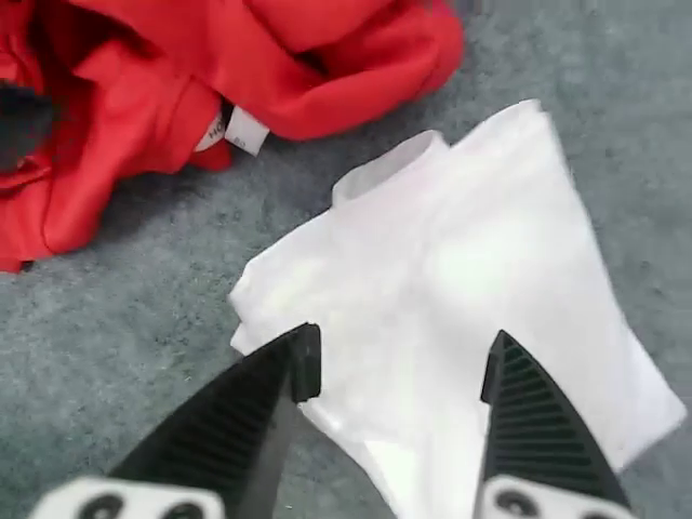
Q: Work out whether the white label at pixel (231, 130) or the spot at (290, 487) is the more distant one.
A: The spot at (290, 487).
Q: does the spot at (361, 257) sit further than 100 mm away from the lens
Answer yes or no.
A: Yes.
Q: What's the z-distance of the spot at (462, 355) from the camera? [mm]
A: ~210 mm.
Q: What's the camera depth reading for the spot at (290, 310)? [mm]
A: ~201 mm.
